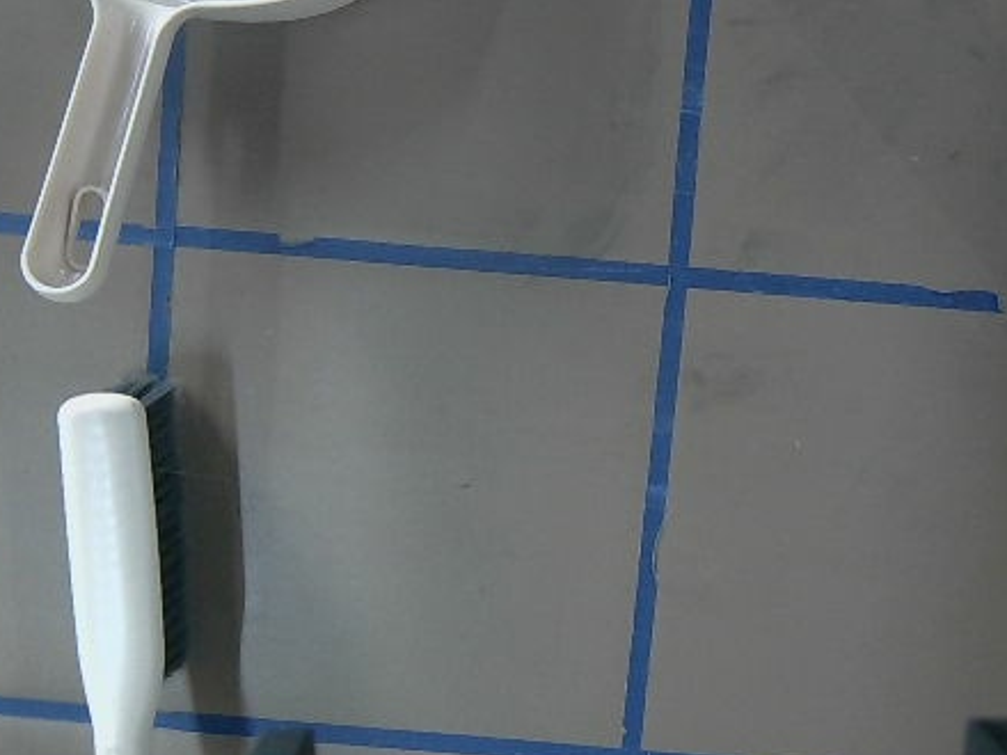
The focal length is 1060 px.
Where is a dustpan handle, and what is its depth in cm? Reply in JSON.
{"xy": [122, 72], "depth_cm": 43.9}
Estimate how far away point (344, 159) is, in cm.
49.9
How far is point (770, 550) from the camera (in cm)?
51.2
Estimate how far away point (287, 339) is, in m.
0.506
